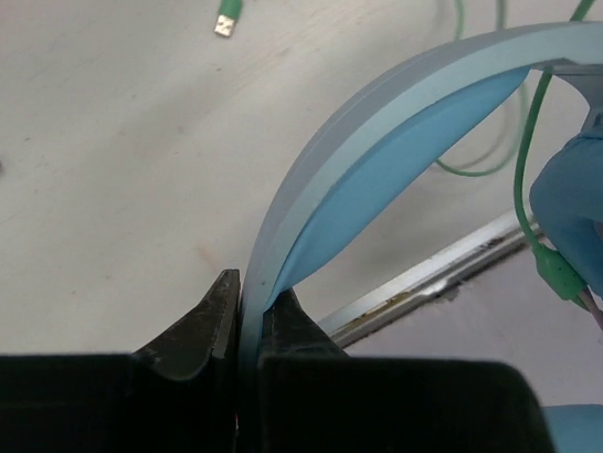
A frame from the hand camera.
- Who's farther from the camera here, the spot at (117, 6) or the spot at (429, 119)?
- the spot at (117, 6)
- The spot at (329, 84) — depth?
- about 0.348 metres
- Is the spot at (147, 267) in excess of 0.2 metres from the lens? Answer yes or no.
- yes
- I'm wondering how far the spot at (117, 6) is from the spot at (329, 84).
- about 0.174 metres
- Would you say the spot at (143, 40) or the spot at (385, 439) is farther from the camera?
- the spot at (143, 40)
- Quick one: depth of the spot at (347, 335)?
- about 0.395 metres
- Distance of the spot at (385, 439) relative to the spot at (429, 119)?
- about 0.090 metres
